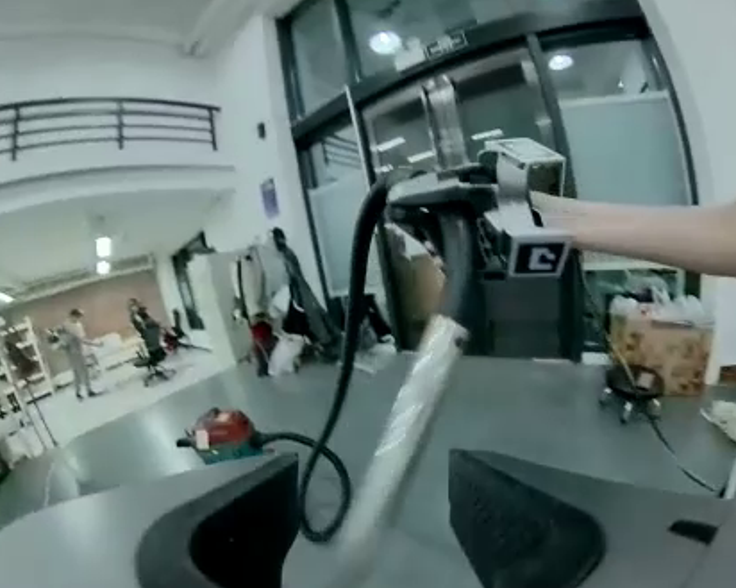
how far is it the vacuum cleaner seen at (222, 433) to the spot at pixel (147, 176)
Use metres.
My estimate is 3.243 m.
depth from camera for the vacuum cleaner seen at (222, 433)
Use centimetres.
Close to 109.8 cm.
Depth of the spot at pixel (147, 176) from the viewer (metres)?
Roughly 2.629 m.
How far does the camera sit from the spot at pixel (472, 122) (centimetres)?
Roughly 198.6 cm from the viewpoint.
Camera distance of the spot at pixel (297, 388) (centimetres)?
Close to 244.5 cm.
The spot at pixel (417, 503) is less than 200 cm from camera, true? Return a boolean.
true
